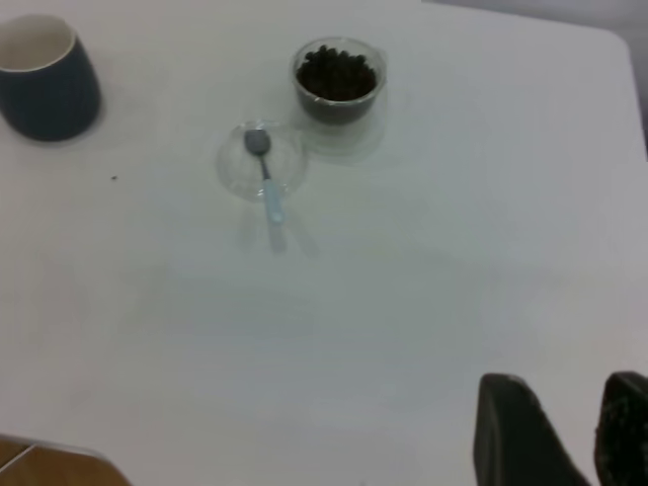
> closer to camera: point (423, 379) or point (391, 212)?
point (423, 379)
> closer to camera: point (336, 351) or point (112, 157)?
point (336, 351)
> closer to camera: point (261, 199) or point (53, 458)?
point (53, 458)
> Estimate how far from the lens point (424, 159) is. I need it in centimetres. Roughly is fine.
about 61 cm
